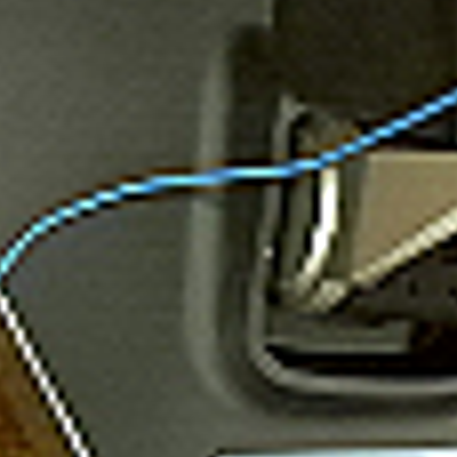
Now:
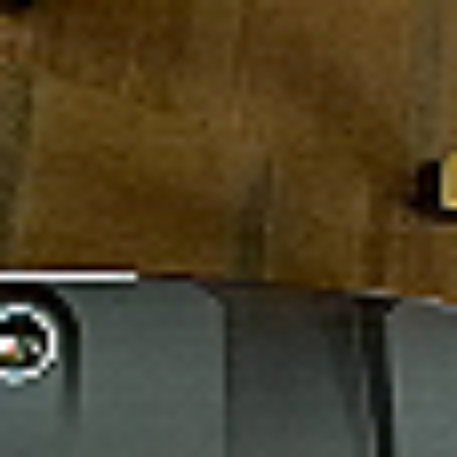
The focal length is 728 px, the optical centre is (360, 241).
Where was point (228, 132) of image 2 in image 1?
out of view
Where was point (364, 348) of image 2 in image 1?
out of view
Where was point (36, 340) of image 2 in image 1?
out of view
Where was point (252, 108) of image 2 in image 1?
out of view
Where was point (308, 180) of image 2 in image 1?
out of view
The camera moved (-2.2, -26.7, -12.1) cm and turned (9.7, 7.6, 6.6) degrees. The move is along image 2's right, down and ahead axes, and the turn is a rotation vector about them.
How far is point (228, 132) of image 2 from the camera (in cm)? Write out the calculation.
Same point in image 1: out of view, so can't triangulate
Depth by eye ≈ 98.8 cm
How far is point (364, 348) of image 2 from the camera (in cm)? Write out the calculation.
Same point in image 1: out of view, so can't triangulate
Depth by eye ≈ 77.9 cm
